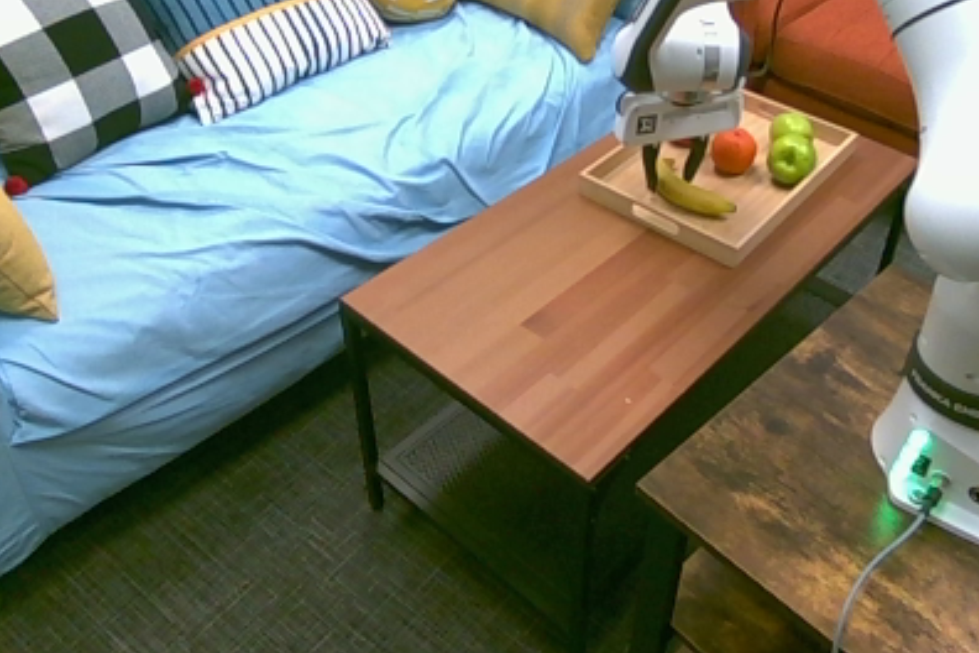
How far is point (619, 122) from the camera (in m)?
1.445
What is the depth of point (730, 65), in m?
1.282
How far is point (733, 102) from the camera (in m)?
1.468
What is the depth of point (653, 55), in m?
1.240
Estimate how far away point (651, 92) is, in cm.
128.5
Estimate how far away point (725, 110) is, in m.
1.475
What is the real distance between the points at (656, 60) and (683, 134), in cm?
24.7
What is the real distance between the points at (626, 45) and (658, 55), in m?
0.056
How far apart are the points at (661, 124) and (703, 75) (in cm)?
17.8
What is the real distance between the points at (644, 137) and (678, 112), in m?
0.063
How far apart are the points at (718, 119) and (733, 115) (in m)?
0.025
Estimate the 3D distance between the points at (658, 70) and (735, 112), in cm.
26.5
